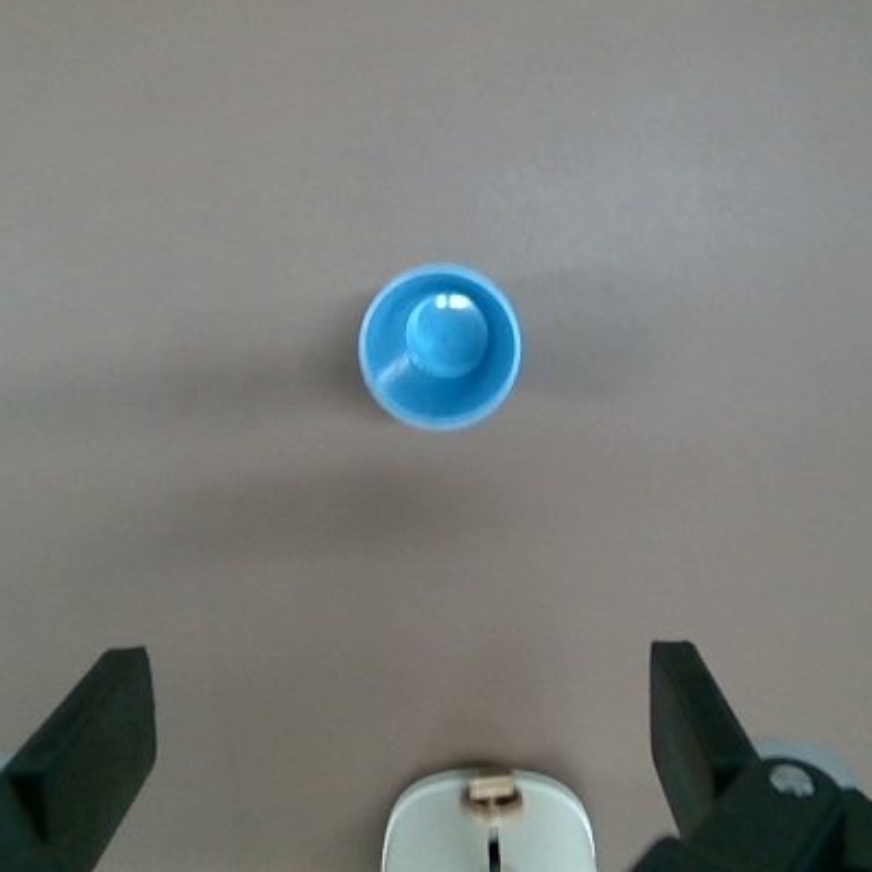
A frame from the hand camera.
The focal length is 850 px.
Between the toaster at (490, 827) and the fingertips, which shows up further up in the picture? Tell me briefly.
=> The fingertips are further up in the picture.
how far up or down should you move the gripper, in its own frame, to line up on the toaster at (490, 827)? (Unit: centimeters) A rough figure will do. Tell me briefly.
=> Just 26 centimetres down.
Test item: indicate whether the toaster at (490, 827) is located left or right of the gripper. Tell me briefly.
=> Going by the photo, right.
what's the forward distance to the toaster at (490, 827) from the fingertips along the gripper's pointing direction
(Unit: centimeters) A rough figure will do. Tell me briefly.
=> About 30 centimetres, forward only.
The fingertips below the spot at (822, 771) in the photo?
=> No.
